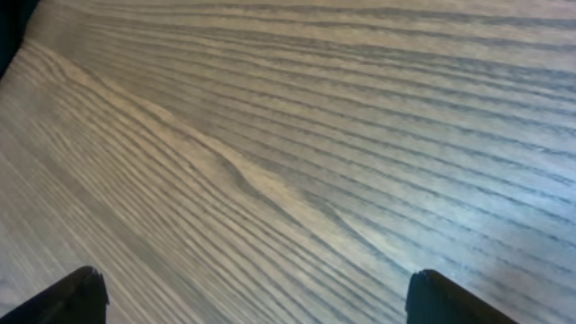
What's the camera depth reading for point (329, 118)? Use a full sentence.
=> Point (329, 118) lies at roughly 8.5 inches from the camera.
What distance separates point (559, 80) from the camera? Use a full sentence.
=> The range from the camera to point (559, 80) is 6.9 inches.
Give me the depth of point (564, 290). Use a full sentence.
=> The camera sees point (564, 290) at a depth of 6.3 inches.
I'd like the distance from the camera to point (460, 275). Use a full sentence.
=> The camera sees point (460, 275) at a depth of 6.9 inches.
camera-to-point (201, 42) minus camera-to-point (542, 57)? Use a full sentence.
=> The front-to-back separation from point (542, 57) back to point (201, 42) is 3.5 inches.
Compute the norm of the vector from point (564, 290) to point (542, 57). Use a full sentence.
=> As the crow flies, point (564, 290) to point (542, 57) is 3.5 inches.
Please give distance of point (457, 196) from point (559, 80). Use a full sentence.
=> Between point (457, 196) and point (559, 80), the distance is 2.4 inches.
